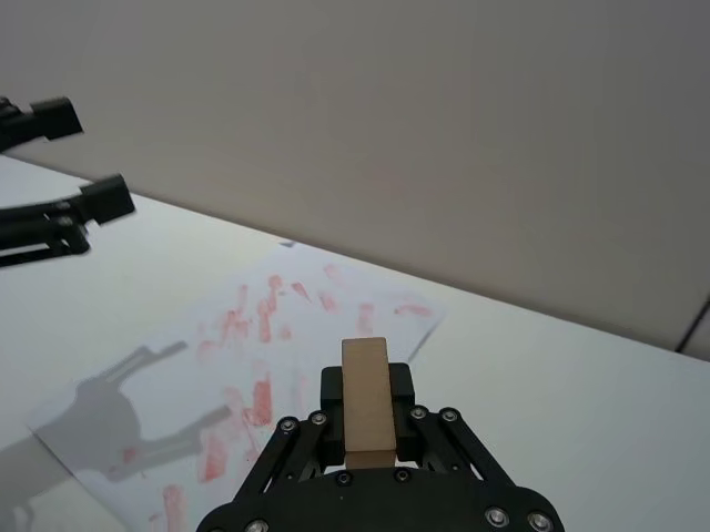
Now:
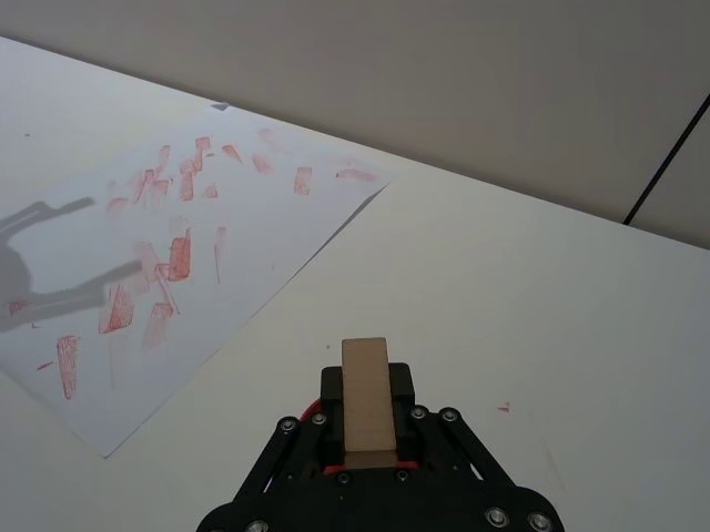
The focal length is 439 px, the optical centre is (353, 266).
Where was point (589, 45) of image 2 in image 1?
[622, 204]
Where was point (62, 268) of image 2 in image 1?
[164, 415]
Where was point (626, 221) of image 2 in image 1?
[678, 349]
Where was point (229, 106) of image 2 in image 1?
[295, 243]
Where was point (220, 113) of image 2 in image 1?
[288, 250]
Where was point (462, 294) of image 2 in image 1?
[521, 435]
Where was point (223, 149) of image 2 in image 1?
[293, 287]
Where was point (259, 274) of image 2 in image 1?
hidden
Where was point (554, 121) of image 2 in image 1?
[596, 262]
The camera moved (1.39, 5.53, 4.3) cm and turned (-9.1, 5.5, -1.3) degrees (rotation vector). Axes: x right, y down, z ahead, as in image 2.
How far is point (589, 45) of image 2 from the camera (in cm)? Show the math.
Same point in image 1: (622, 204)
Lens distortion: small
With the camera's turn undone = (622, 204) rotated by (9.1, -5.5, 1.3) degrees = (577, 142)
Shift in y = 142 - 45 = 97 px
Pixels from centre = 142 - 266 = -124 px
Depth = (focal length · move down - pixels from centre · move ahead) / shift = (439 · 5.53 - (-124) · 4.3) / 97 = (2427.67 - (-533.2)) / 97 = 2960.87 / 97 = 30.5 cm
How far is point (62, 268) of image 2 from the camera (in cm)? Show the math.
Same point in image 1: (164, 415)
Lens distortion: small
With the camera's turn undone = (164, 415) rotated by (9.1, -5.5, 1.3) degrees = (118, 341)
Shift in y = 341 - 268 = 73 px
Pixels from centre = 341 - 266 = 75 px
Depth = (focal length · move down - pixels from centre · move ahead) / shift = (439 · 5.53 - 75 · 4.3) / 73 = (2427.67 - 322.5) / 73 = 2105.17 / 73 = 28.8 cm
